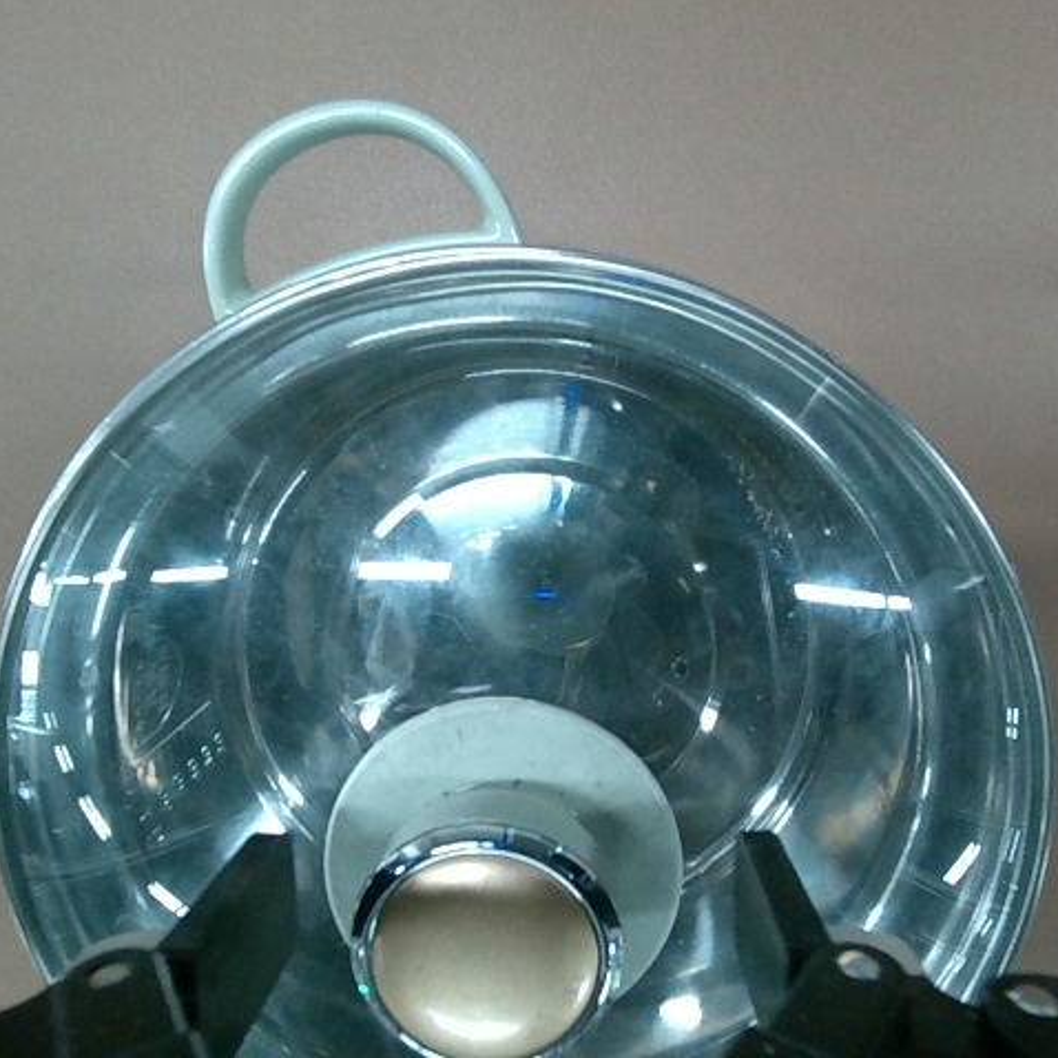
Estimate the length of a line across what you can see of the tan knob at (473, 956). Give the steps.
Physical span ~ 3.8 cm
Endpoints: (370, 956), (603, 956)
Span in pixels = 603 - 370 = 233 px
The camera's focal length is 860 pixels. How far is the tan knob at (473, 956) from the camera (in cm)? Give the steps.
Depth = focal length * physical span / span in pixels = 860 * 3.8 / 233 = 14.0 cm
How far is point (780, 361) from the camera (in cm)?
18.3
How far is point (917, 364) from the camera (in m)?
0.312
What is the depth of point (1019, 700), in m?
0.190
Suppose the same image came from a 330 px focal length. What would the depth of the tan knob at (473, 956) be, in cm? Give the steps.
Depth = focal length * physical span / span in pixels = 330 * 3.8 / 233 = 5.4 cm
